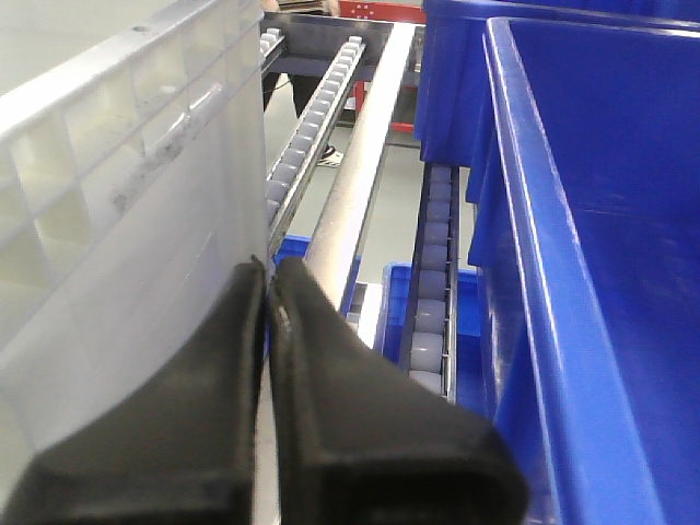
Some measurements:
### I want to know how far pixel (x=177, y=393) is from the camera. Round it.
~7 centimeters

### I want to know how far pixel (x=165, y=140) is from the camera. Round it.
~20 centimeters

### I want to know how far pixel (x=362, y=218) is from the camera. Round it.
~44 centimeters

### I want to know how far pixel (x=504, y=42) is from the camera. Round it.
~36 centimeters

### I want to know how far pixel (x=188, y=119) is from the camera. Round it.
~22 centimeters

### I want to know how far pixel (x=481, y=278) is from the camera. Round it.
~42 centimeters

